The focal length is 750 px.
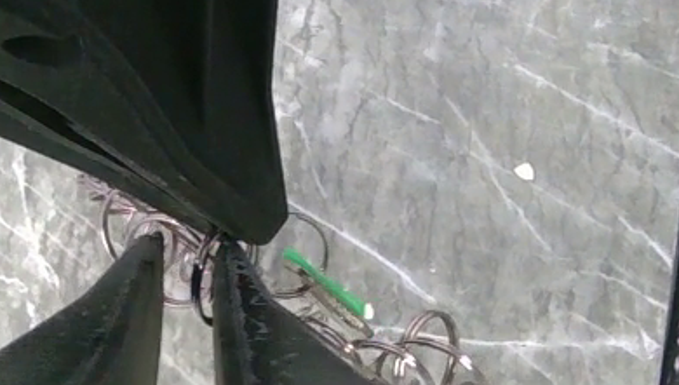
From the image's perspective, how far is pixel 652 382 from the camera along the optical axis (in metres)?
0.37

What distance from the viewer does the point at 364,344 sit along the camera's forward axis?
382 mm

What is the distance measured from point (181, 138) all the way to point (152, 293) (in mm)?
26

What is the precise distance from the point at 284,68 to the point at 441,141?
0.313 ft

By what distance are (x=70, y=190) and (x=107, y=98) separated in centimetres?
34.5

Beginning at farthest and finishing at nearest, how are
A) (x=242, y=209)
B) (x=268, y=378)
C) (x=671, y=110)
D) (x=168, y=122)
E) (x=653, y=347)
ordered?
(x=671, y=110) > (x=653, y=347) > (x=242, y=209) > (x=168, y=122) > (x=268, y=378)

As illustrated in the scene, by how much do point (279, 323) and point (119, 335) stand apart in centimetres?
2.1

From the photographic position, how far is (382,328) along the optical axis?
384 millimetres

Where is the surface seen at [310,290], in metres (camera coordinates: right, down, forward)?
(-0.016, 0.050, 0.391)

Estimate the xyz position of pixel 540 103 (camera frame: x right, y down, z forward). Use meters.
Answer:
(0.102, -0.047, 0.410)

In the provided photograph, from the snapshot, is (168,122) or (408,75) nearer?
(168,122)

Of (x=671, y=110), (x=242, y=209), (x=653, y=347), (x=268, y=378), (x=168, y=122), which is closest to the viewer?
(x=268, y=378)

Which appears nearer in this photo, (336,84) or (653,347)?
(653,347)

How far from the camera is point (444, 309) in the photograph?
0.39 metres

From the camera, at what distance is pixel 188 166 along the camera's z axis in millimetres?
116

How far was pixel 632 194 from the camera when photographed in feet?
1.29

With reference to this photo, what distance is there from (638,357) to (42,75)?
34.8cm

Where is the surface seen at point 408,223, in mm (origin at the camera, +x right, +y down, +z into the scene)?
(33, 16, 397)

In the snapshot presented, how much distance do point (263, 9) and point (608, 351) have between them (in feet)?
0.99

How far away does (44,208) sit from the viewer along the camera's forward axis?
411mm

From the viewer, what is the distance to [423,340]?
381 millimetres

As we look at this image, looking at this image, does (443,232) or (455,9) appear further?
(455,9)

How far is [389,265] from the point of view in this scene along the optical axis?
15.42 inches
